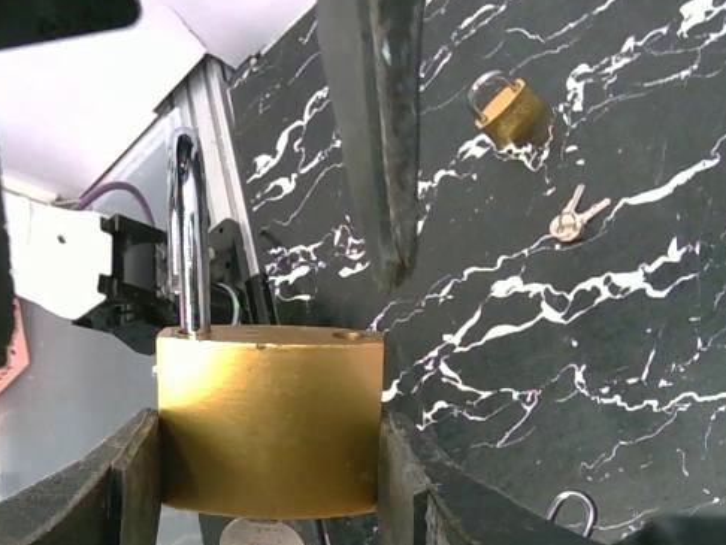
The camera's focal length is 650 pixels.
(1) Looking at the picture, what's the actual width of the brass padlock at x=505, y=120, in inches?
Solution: That'd be about 1.5 inches.
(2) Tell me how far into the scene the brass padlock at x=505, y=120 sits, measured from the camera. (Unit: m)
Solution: I'd estimate 0.404 metres.
